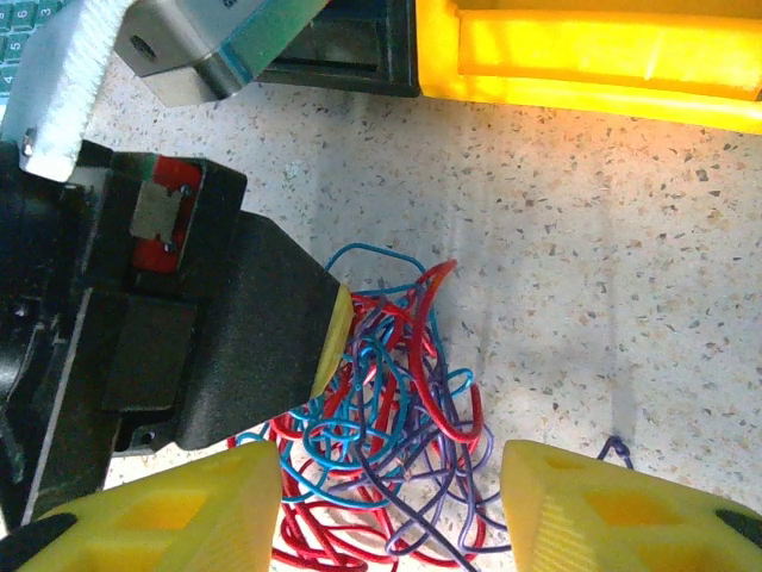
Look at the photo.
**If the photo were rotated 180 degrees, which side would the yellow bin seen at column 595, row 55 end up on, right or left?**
left

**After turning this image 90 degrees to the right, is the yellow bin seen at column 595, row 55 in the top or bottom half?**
bottom

